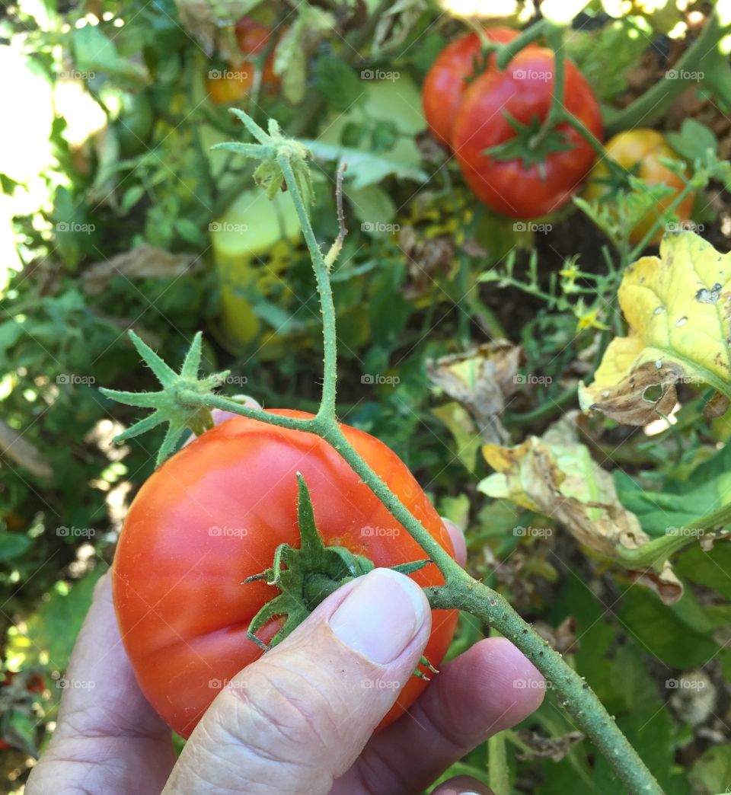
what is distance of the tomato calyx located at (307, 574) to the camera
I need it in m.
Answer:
Roughly 0.277 meters
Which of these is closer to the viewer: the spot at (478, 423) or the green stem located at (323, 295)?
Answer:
The green stem located at (323, 295)
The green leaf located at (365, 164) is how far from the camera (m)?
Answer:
Roughly 0.471 meters
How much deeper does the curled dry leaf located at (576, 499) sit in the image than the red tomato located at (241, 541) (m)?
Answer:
Roughly 0.048 meters
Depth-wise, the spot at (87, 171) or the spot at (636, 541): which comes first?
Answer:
The spot at (636, 541)
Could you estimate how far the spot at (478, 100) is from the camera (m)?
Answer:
Roughly 0.453 meters
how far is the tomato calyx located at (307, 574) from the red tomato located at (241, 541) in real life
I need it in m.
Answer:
Roughly 0.017 meters
